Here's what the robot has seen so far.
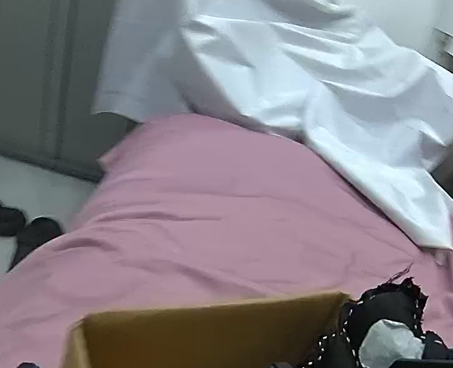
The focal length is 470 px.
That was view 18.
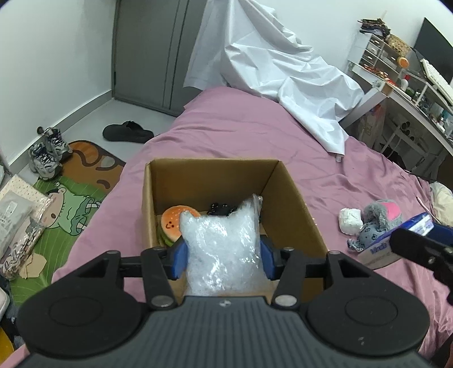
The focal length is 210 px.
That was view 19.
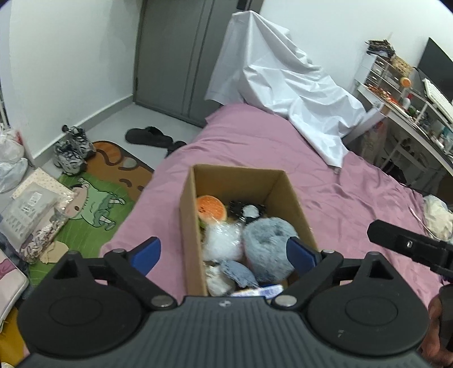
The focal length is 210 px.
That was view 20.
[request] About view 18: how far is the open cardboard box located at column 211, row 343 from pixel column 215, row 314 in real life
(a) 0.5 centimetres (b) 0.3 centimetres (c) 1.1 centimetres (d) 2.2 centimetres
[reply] d
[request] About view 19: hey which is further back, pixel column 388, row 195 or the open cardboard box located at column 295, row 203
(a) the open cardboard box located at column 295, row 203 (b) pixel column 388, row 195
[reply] b
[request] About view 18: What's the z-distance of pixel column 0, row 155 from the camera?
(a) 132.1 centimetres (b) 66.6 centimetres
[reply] a
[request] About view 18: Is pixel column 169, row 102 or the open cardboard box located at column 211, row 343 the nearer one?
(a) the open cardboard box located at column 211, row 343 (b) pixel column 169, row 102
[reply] a
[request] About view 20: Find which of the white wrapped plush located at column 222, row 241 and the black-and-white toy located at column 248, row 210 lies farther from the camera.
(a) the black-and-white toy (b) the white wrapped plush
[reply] a
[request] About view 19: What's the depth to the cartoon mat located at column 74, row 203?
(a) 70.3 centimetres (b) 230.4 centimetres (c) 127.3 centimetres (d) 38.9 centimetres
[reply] a
